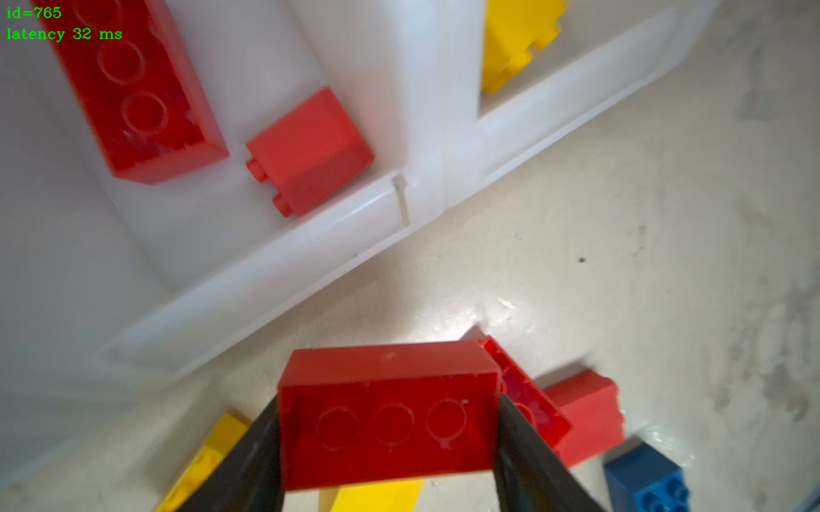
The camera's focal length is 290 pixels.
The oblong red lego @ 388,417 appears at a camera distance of 3.1 inches.
